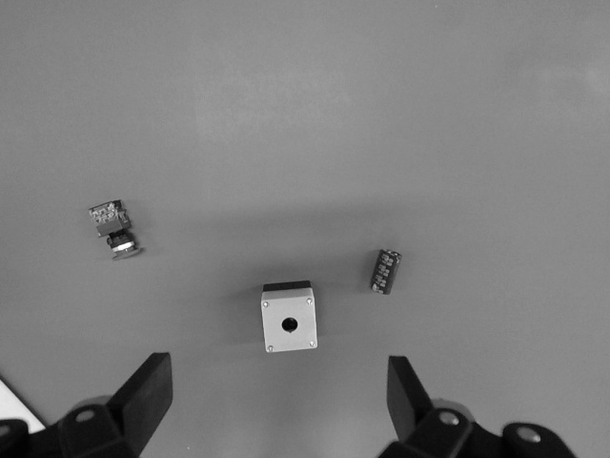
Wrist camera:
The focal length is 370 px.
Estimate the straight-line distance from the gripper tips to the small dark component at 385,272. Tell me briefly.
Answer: About 392 mm.
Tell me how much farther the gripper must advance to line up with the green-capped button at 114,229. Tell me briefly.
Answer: The green-capped button at 114,229 is 332 mm ahead.
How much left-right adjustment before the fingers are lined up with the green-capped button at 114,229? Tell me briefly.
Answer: Something like 243 mm left.
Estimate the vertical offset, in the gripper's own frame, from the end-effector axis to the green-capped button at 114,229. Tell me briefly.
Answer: I'd say 23 mm up.
